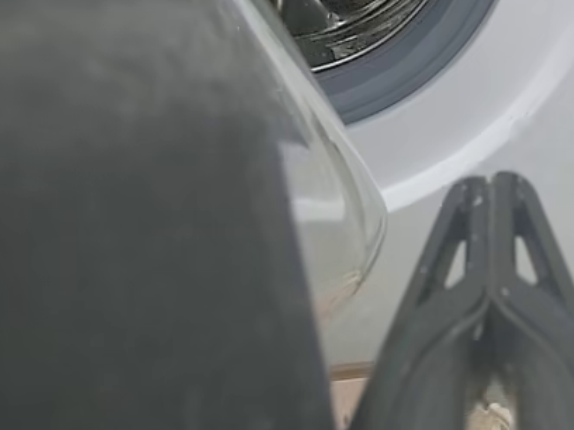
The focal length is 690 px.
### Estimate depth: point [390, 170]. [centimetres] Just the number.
56.0

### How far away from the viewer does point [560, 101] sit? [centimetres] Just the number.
51.1

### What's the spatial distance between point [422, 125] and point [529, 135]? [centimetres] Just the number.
8.7

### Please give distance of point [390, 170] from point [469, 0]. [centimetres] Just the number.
15.2

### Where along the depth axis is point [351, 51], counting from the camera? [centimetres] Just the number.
53.8

